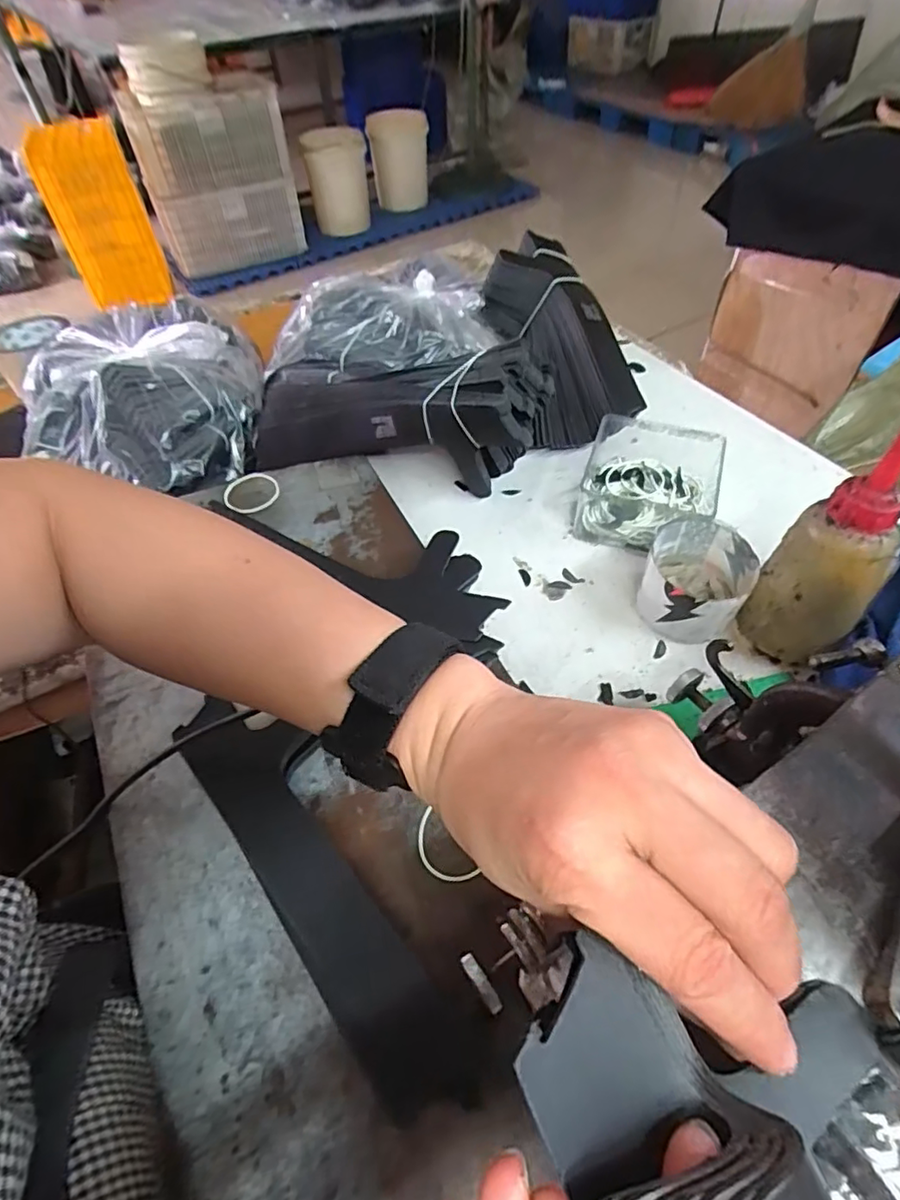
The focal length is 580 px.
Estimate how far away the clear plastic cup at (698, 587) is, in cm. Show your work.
Edge pixels: (723, 523), (665, 638)
Actual size ≈ 8.9 cm
Apparent size = √((723 − 665)² + (638 − 523)²) = 129 px
Distance = focal length × actual size / apparent size = 580 × 8.9 / 129 = 40.0 cm
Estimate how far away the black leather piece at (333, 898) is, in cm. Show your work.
Edge pixels: (221, 704), (449, 1099)
Actual size ≈ 23.5 cm
Apparent size = √((449 − 221)² + (1099 − 704)²) = 456 px
Distance = focal length × actual size / apparent size = 580 × 23.5 / 456 = 29.9 cm
